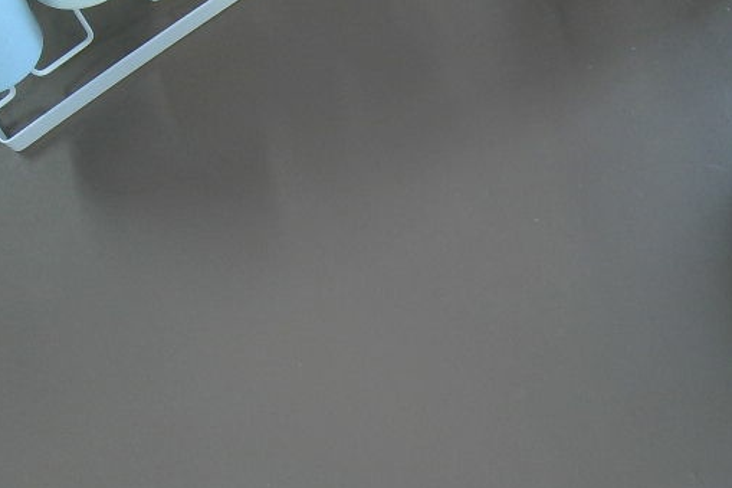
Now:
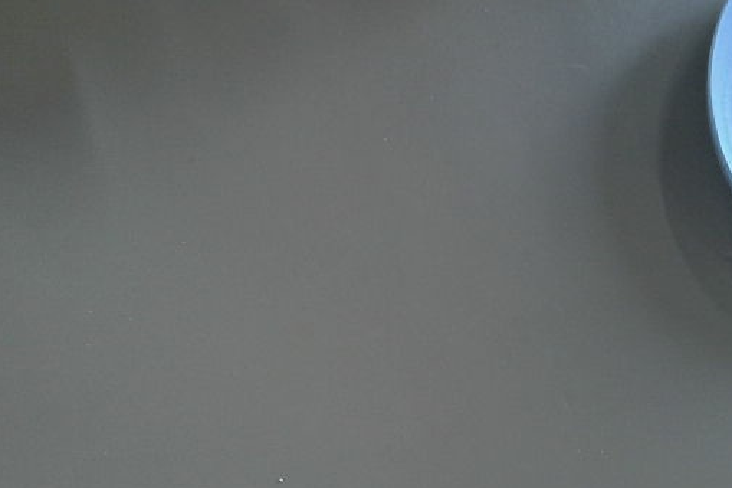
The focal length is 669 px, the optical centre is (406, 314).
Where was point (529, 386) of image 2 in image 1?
[660, 456]
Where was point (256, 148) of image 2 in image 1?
[421, 222]
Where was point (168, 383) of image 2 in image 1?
[329, 426]
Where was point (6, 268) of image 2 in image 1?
[195, 312]
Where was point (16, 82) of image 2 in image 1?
[217, 151]
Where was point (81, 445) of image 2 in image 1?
[247, 476]
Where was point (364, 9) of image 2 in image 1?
[524, 106]
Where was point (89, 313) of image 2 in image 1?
[264, 357]
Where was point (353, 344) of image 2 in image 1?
[497, 404]
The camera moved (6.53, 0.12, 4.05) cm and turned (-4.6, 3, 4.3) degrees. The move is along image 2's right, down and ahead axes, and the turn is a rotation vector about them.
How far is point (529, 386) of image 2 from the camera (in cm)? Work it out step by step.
In image 1: (660, 456)
Lens distortion: small
Without the rotation = (660, 456) rotated by (4.6, -3, -4.3) degrees = (625, 381)
Parallax in x = 625 - 529 = 96 px
Pixels from centre = 625 - 406 = 219 px
Depth = (focal length * move right - pixels from centre * move ahead) / parallax = (669 * 6.53 - 219 * 4.05) / 96 = (4368.57 - 886.95) / 96 = 3481.62 / 96 = 36.3 cm
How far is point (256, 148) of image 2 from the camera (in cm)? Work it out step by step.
In image 1: (421, 222)
Lens distortion: small
Without the rotation = (421, 222) rotated by (4.6, -3, -4.3) degrees = (377, 167)
Parallax in x = 377 - 256 = 121 px
Pixels from centre = 377 - 406 = -29 px
Depth = (focal length * move right - pixels from centre * move ahead) / parallax = (669 * 6.53 - (-29) * 4.05) / 121 = (4368.57 - (-117.45)) / 121 = 4486.02 / 121 = 37.1 cm
